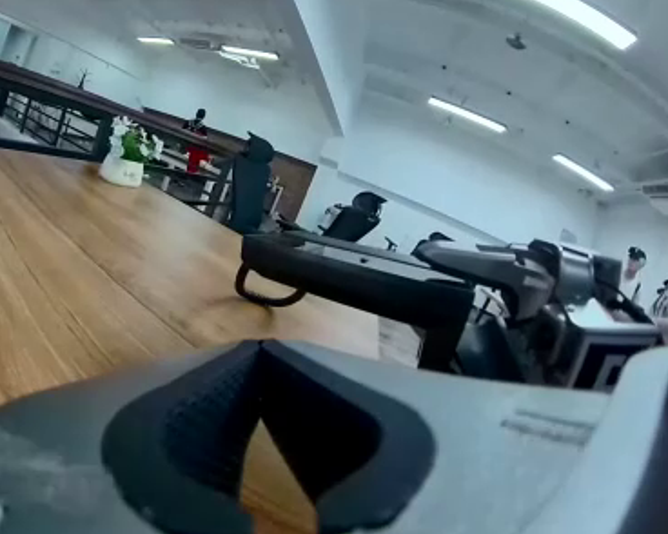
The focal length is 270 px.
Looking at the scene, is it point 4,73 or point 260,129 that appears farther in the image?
point 260,129

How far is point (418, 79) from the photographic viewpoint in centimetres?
387.3

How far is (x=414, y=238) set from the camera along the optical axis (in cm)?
511.8

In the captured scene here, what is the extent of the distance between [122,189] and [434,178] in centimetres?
512.3

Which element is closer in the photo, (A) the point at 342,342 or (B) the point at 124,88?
(A) the point at 342,342

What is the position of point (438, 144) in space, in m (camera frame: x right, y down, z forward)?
(1.982, -2.095, 4.744)

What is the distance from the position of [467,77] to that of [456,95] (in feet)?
1.946

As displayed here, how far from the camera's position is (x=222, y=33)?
144.27 inches

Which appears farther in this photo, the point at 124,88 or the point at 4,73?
the point at 124,88

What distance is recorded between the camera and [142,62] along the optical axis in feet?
13.630

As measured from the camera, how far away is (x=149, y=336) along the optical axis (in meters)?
0.238

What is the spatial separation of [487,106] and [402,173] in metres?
1.846

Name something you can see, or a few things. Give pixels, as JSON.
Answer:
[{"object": "telephone", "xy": [362, 273]}]

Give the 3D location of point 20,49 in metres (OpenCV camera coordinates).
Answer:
(-6.171, -4.226, 2.010)

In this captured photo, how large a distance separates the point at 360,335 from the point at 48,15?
739.4 centimetres

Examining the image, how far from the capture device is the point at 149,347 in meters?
0.226

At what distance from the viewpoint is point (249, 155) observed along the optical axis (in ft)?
4.900

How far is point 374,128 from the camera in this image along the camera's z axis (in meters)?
4.769
